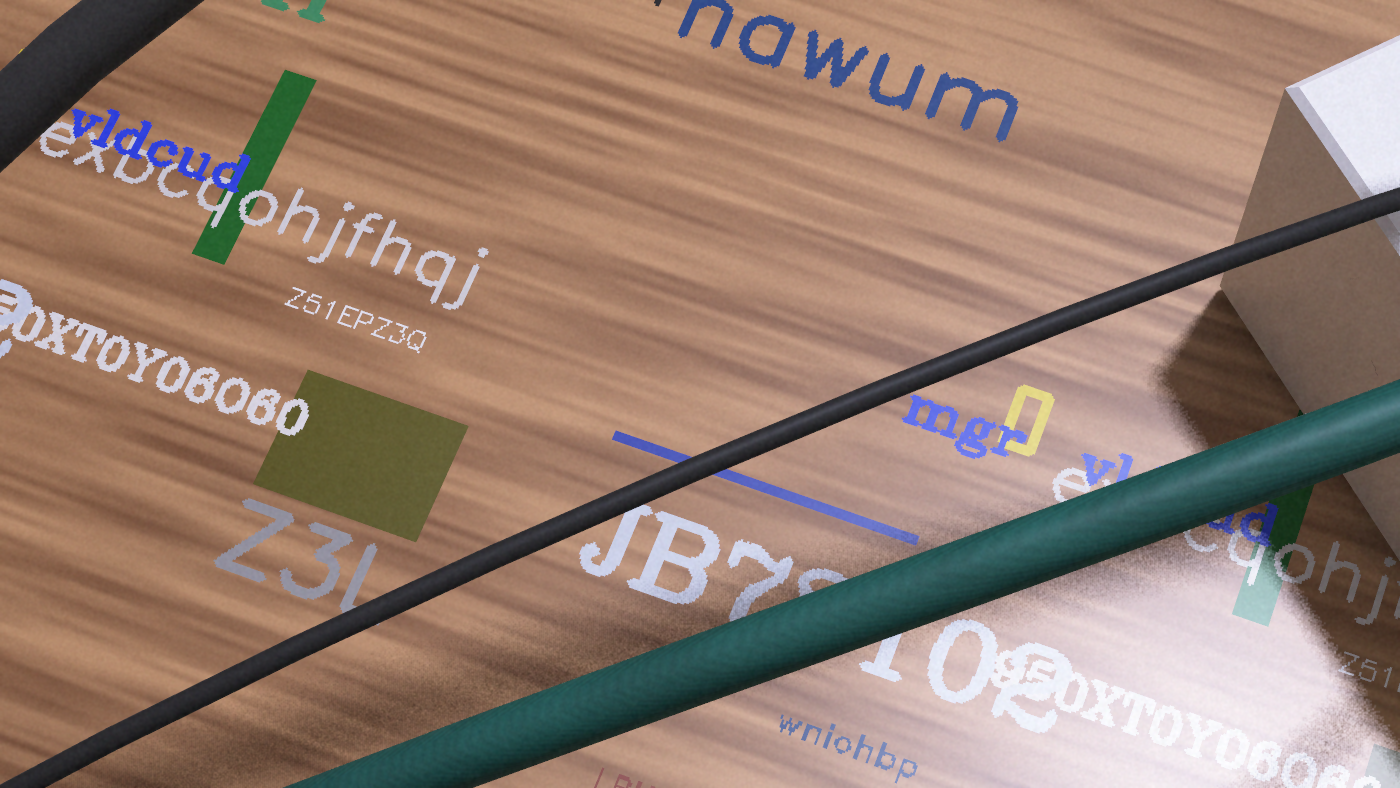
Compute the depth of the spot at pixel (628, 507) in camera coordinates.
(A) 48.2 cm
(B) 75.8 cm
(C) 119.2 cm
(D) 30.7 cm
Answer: A
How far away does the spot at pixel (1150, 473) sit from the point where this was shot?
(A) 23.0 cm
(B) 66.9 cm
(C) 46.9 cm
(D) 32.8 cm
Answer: C
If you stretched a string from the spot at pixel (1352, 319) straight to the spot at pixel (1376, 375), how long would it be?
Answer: 1.4 cm.
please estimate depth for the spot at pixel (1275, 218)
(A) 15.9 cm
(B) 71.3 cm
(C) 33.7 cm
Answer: B
